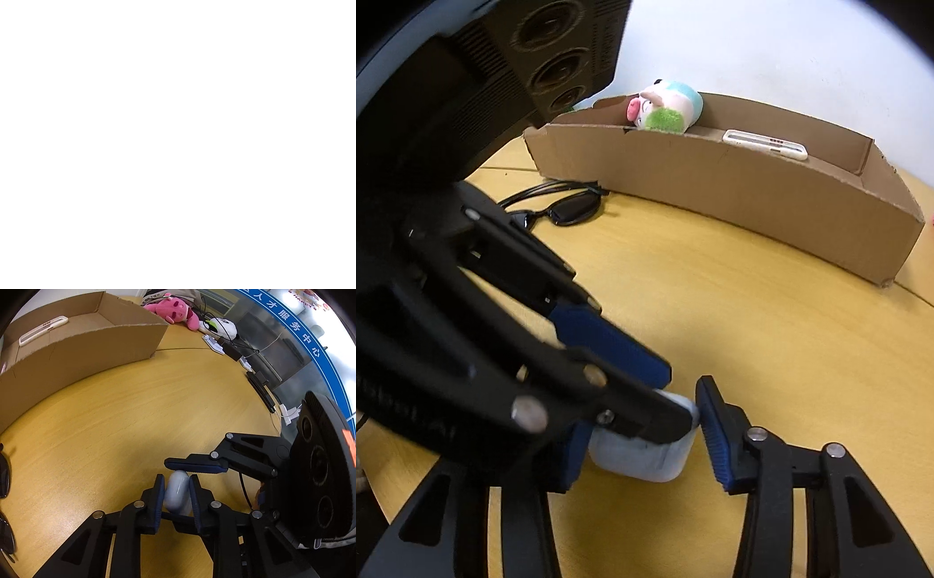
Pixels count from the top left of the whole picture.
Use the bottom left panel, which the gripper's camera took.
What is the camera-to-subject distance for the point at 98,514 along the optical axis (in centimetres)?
6.7

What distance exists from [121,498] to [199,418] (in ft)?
0.517

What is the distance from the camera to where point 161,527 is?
4.93 inches

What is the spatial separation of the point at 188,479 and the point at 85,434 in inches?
4.65

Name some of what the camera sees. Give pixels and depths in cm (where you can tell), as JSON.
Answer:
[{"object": "wooden table", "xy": [133, 413], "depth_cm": 16.3}, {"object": "cardboard box", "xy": [89, 351], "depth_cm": 10.7}, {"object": "pale blue rounded case", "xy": [176, 493], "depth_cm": 10.7}, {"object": "white plush", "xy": [222, 326]}, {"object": "pink plush", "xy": [175, 309]}]

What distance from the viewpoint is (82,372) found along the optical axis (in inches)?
5.17

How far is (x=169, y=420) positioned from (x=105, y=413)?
0.085m

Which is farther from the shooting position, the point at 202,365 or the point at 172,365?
the point at 202,365

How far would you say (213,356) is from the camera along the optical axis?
1.184ft

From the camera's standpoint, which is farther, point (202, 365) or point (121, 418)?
point (202, 365)

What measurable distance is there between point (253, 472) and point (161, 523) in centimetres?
10.5

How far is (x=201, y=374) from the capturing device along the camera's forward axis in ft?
0.898

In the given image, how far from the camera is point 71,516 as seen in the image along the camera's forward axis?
8.9 centimetres

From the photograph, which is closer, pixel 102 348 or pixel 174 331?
pixel 102 348

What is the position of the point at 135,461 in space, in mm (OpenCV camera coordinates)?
(-44, 20, 142)

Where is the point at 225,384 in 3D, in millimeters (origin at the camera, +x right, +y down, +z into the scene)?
(125, -146, 306)

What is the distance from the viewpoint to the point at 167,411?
7.42 inches

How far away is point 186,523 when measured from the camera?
93mm
